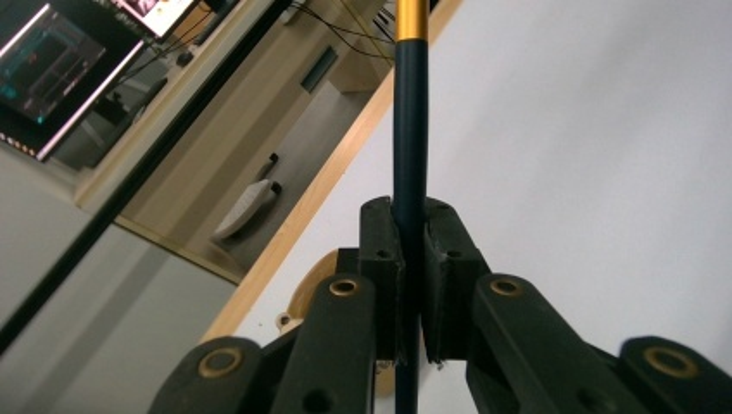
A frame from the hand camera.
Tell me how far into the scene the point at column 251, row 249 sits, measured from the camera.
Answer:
1.840 meters.
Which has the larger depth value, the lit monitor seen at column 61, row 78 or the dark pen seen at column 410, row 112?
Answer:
The lit monitor.
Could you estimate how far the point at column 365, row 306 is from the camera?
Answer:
0.065 meters.
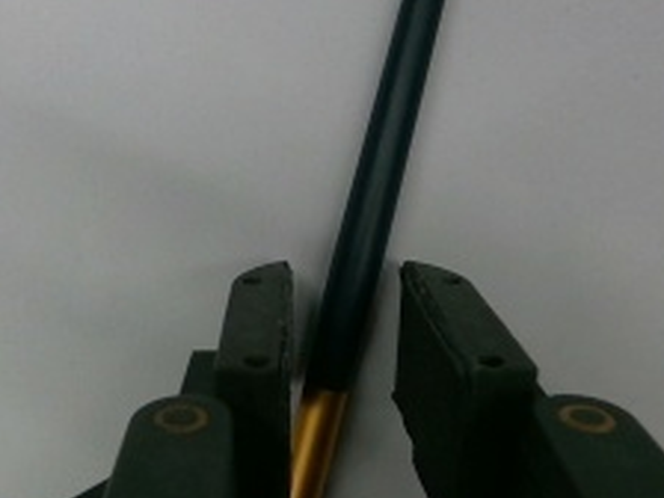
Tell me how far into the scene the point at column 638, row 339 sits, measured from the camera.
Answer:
0.112 meters.
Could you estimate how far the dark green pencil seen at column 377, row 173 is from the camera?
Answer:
0.106 meters.
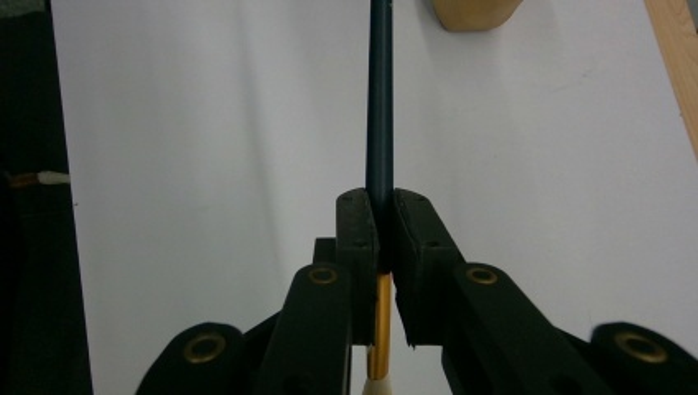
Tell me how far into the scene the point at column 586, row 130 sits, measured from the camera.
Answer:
0.307 meters.
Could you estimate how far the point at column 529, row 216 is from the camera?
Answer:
0.278 meters.
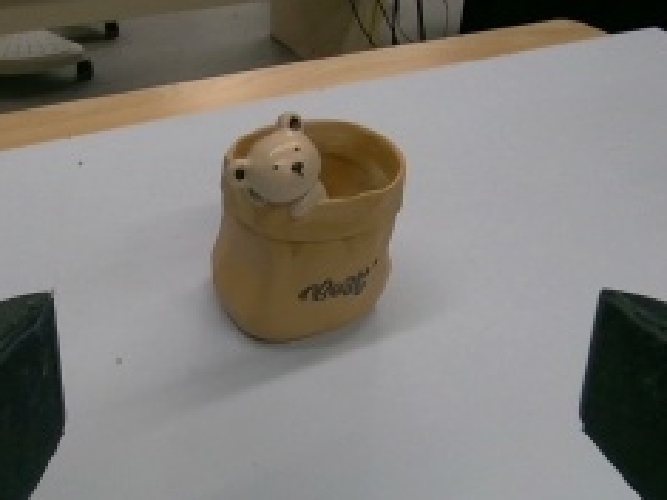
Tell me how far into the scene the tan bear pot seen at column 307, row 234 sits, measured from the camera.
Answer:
0.247 meters.
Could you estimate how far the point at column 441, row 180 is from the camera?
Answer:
0.413 meters.
